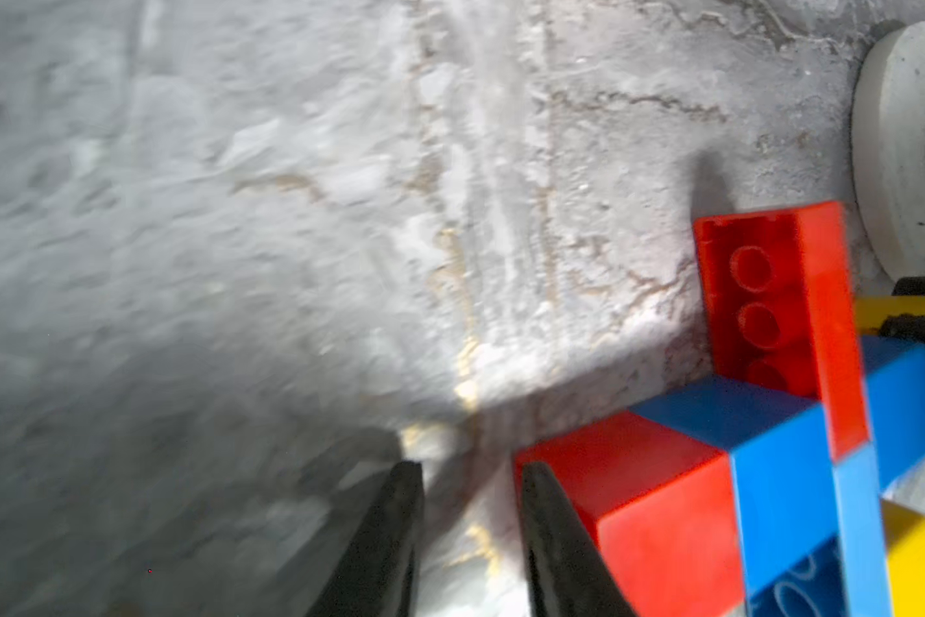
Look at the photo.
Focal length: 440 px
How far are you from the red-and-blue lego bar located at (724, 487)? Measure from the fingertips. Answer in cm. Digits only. 6
